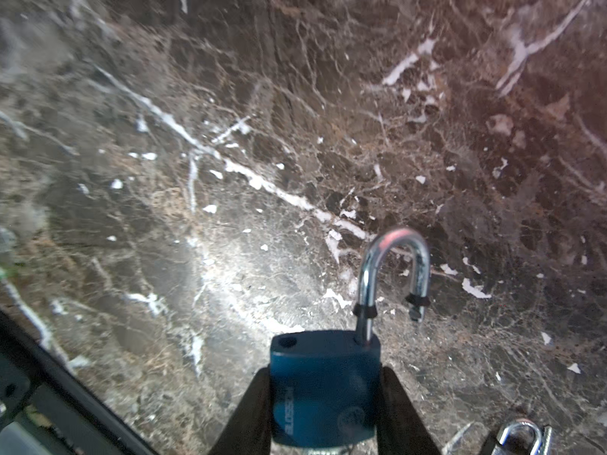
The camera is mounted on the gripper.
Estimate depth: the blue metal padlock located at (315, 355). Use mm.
78 mm
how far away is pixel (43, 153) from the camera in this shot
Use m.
0.198 m
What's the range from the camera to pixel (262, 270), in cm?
18.2 cm
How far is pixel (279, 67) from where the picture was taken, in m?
0.174 m
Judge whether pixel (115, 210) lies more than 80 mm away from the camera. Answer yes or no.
Yes
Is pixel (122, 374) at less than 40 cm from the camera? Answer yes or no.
Yes
